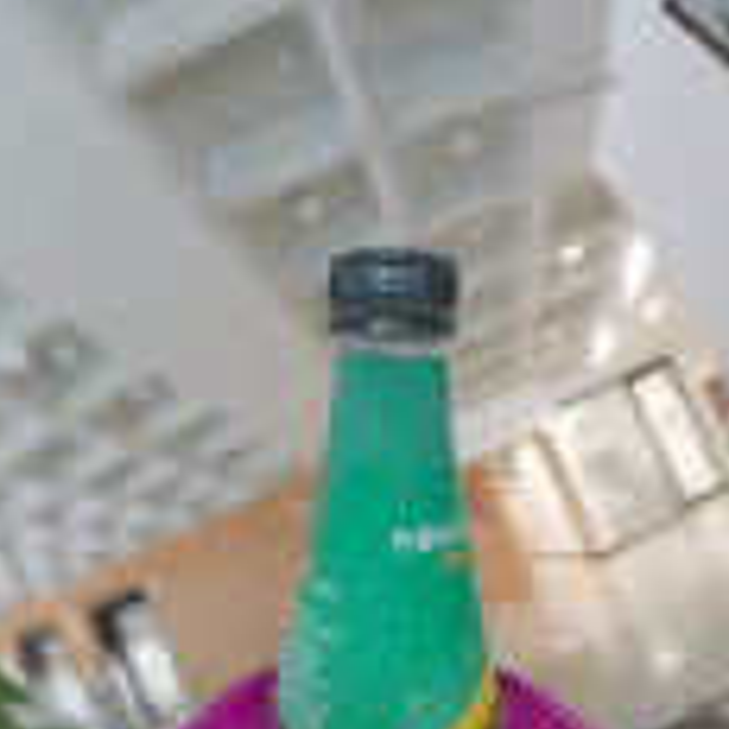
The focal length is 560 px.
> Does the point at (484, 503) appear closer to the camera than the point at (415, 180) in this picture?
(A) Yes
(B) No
B
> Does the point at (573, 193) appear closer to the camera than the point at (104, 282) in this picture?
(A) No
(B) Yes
A
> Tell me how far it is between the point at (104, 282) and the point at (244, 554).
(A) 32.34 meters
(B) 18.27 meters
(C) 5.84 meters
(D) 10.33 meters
C
